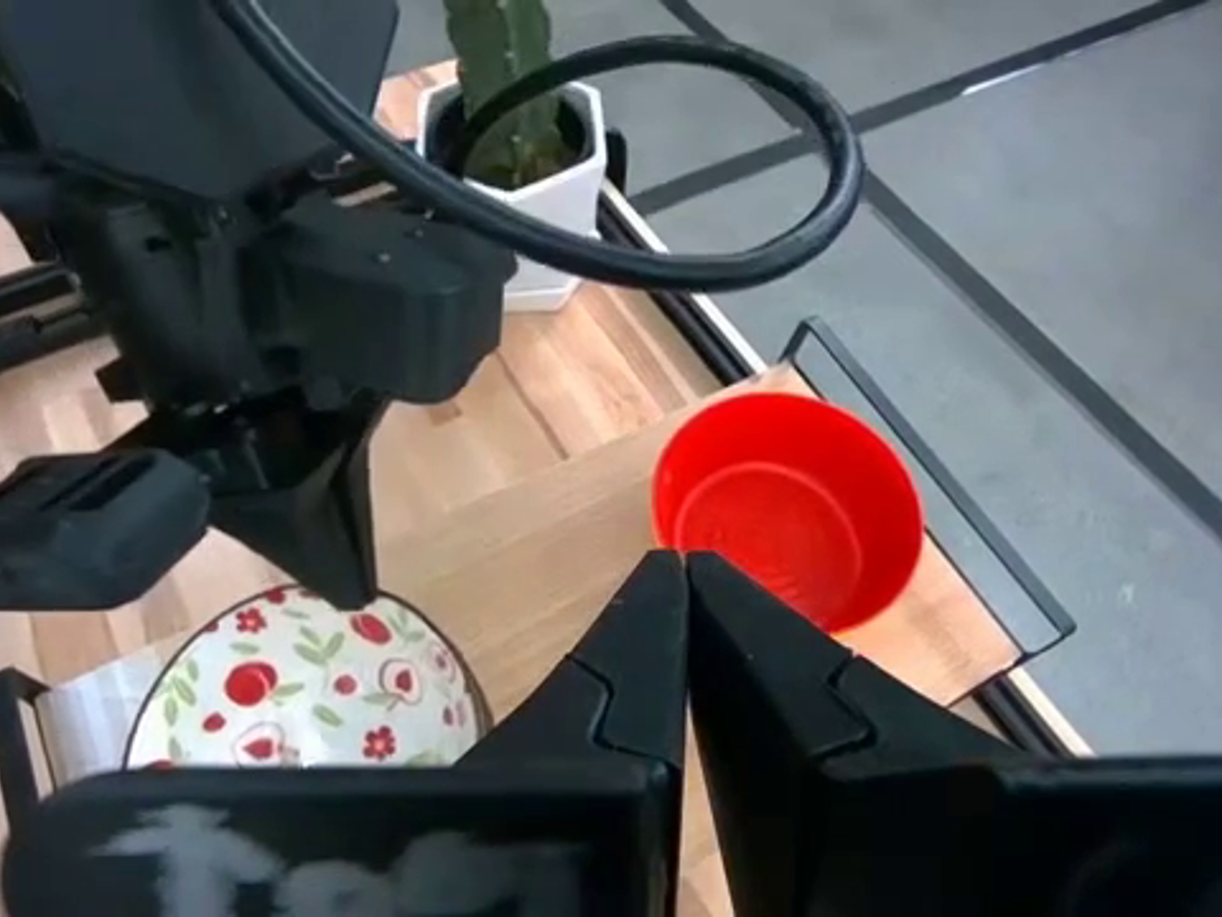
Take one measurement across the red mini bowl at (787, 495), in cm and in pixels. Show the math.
Real span: about 12.1 cm
Edge pixels: (674, 436), (917, 564)
Span in pixels = sqrt((917 - 674)^2 + (564 - 436)^2) = 275 px
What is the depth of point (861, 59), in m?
2.342
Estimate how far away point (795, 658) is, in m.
0.076
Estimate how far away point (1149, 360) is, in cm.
184.0
